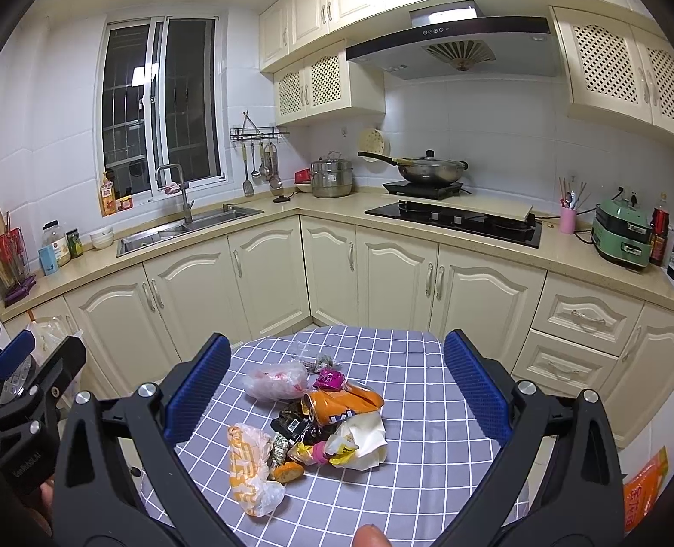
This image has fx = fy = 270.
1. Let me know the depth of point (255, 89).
Approximately 59.4 inches.
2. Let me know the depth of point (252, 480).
Approximately 9.1 inches.
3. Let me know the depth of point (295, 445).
Approximately 11.3 inches.
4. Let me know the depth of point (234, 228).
Approximately 46.4 inches.
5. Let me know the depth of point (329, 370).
Approximately 15.5 inches.
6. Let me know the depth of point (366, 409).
Approximately 12.3 inches.
